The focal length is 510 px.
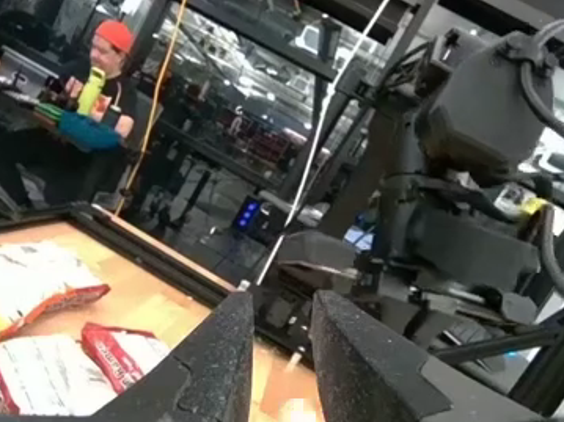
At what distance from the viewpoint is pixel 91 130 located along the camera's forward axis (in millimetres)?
2077

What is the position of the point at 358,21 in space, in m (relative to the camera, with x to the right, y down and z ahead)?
(0.488, -1.232, 3.380)

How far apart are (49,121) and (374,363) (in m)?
2.155

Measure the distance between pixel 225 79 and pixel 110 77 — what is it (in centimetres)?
120.6

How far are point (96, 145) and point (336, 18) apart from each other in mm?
2052

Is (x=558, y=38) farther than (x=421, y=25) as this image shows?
No

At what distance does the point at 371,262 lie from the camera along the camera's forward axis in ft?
1.091

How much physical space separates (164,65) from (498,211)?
130.39 inches

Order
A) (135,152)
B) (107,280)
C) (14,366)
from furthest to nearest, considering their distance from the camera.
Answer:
(135,152) > (107,280) > (14,366)

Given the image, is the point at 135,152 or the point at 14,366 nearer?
the point at 14,366

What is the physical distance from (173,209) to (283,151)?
867 mm

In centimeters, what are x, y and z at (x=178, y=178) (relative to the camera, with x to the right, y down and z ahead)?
(-72.5, -22.8, 348.1)

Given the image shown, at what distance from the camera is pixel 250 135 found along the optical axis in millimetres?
3537

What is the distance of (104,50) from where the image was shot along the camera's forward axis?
7.780ft

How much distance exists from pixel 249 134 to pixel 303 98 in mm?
452

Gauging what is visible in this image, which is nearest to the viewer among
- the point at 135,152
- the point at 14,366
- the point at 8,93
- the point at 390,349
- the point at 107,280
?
the point at 390,349

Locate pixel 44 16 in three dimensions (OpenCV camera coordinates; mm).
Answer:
(-1561, -1282, 3213)

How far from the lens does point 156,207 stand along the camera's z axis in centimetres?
350.3

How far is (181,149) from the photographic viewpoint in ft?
11.352

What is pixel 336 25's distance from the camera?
11.512 feet

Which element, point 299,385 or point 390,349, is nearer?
point 390,349

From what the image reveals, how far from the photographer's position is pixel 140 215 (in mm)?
3514

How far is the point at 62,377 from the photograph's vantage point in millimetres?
346
